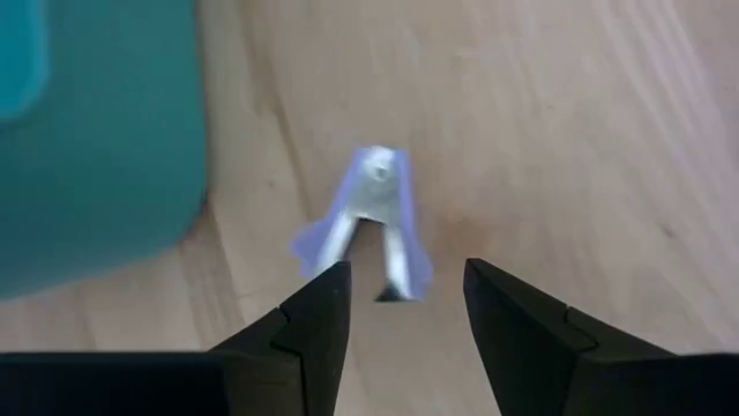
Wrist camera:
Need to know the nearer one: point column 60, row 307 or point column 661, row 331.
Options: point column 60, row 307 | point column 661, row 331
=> point column 661, row 331
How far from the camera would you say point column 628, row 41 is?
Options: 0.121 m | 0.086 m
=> 0.121 m
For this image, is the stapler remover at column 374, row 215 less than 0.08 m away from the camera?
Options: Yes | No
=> No
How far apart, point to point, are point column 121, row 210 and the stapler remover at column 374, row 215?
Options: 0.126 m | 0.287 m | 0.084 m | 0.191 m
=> 0.084 m
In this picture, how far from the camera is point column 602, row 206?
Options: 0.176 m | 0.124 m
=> 0.124 m
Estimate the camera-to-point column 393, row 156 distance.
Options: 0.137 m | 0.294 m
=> 0.137 m
